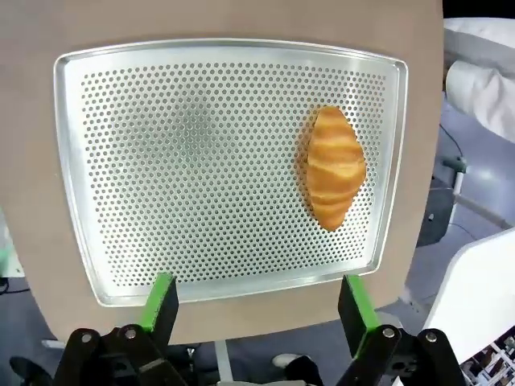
1. Does the golden croissant-shaped bread measure less than 28 millimetres from side to side?
No
2. Find the depth of the golden croissant-shaped bread. A rough figure will do. Write numbers in words.
Two hundred ninety-three millimetres
3. How distant is the golden croissant-shaped bread at (336, 168) from the perforated tray at (183, 134)? A rough figure will do. Write numbers in words.
One hundred sixty-three millimetres
